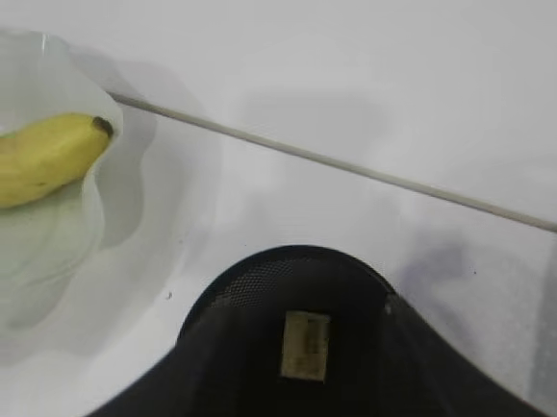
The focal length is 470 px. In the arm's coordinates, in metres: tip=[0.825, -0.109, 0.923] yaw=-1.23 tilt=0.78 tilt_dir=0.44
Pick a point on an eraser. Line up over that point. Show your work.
Eraser: pixel (305, 344)
Where the gripper would land: (324, 345)
Error right in the image ≈ -0.008 m
Error up in the image ≈ 0.001 m
Image right, in the arm's axes = (cos(yaw), sin(yaw)) = (cos(-1.23), sin(-1.23)) = (0.334, -0.942)
Image up, in the arm's axes = (-sin(yaw), cos(yaw)) = (0.942, 0.334)
Move = error right · image right + error up · image up = -0.008 · (0.334, -0.942) + 0.001 · (0.942, 0.334) = (-0.002, 0.008) m
Goal = tip + move = (0.825, -0.109) + (-0.002, 0.008) = (0.823, -0.101) m
Length of the move = √((-0.002)² + 0.008²) = 0.008 m
Already lined up (within 0.02 m)? 0.008 < 0.02, so yes
